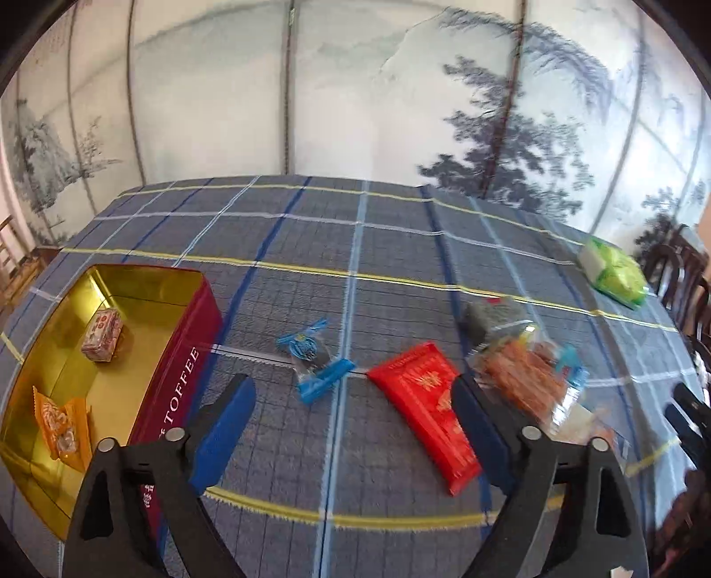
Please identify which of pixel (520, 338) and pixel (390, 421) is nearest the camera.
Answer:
Pixel (390, 421)
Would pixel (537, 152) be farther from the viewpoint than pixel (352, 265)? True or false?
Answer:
True
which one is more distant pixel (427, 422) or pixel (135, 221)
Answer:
Pixel (135, 221)
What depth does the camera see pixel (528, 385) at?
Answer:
17.3 cm
